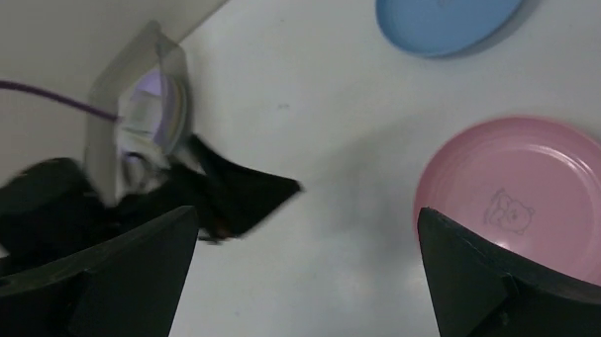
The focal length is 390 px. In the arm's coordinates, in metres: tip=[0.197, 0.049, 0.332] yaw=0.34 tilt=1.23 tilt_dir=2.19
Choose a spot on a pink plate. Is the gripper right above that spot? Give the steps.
Pink plate: at (526, 182)
Going straight down, the gripper lands at: (510, 252)
Error right in the picture: about 0.022 m
Error up in the picture: about 0.069 m
Picture right, in the arm's axes = (cos(yaw), sin(yaw)) = (cos(0.34), sin(0.34)) = (0.943, 0.333)
Picture up, in the arm's axes = (-sin(yaw), cos(yaw)) = (-0.333, 0.943)
Move = error right * picture right + error up * picture up = 0.022 * (0.943, 0.333) + 0.069 * (-0.333, 0.943) = (-0.002, 0.072) m
Target = tip + move = (0.197, 0.049) + (-0.002, 0.072) = (0.195, 0.121) m
Distance to move = sqrt((-0.002)^2 + 0.072^2) = 0.072 m
Lined up (within 0.02 m)? 0.072 >= 0.02, so no
